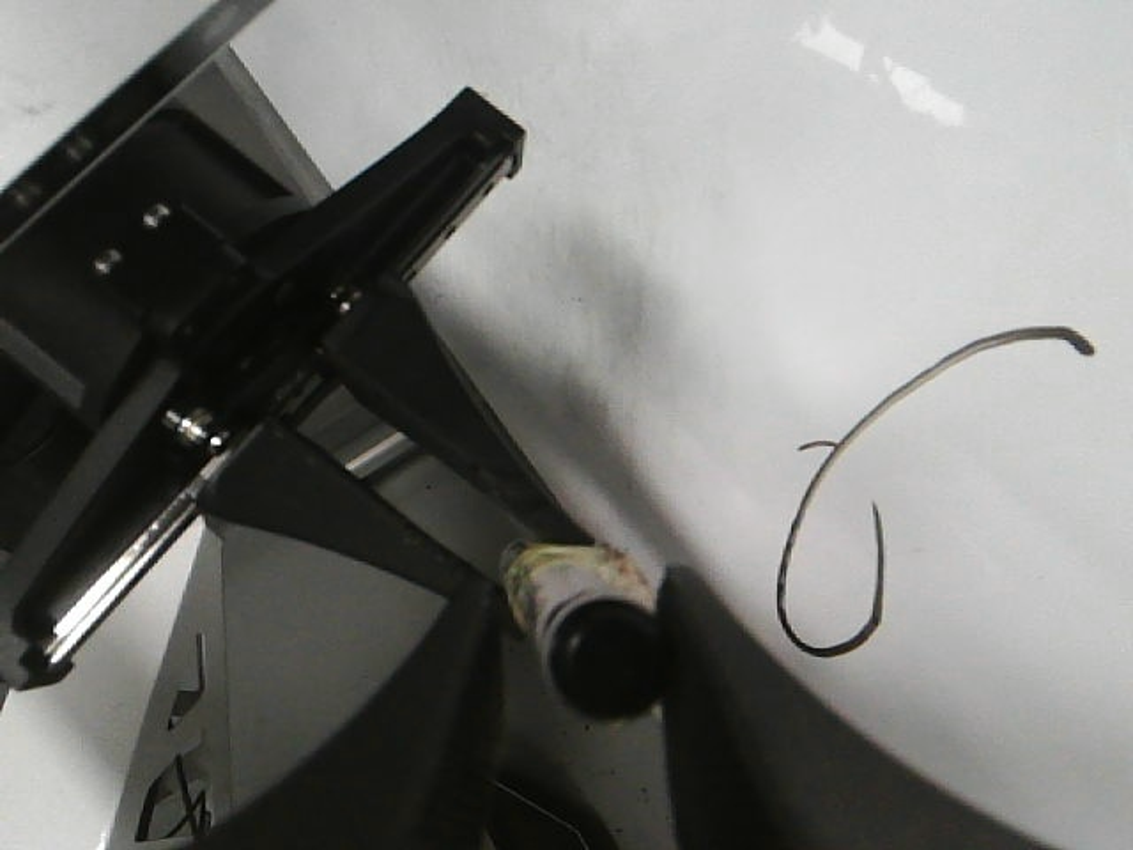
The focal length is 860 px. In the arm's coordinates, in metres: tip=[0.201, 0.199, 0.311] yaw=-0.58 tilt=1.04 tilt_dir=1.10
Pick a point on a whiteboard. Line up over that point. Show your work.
Whiteboard: pixel (776, 202)
Going straight down, the gripper lands at: (578, 642)
Error right in the image ≈ 0.051 m
Error up in the image ≈ 0.158 m
Image right, in the arm's axes = (cos(yaw), sin(yaw)) = (cos(-0.58), sin(-0.58)) = (0.836, -0.548)
Image up, in the arm's axes = (-sin(yaw), cos(yaw)) = (0.548, 0.836)
Move = error right · image right + error up · image up = 0.051 · (0.836, -0.548) + 0.158 · (0.548, 0.836) = (0.129, 0.104) m
Target = tip + move = (0.201, 0.199) + (0.129, 0.104) = (0.330, 0.303) m
Length of the move = √(0.129² + 0.104²) = 0.166 m
Lined up before the move (within 0.02 m)? 0.166 ≥ 0.02, so no
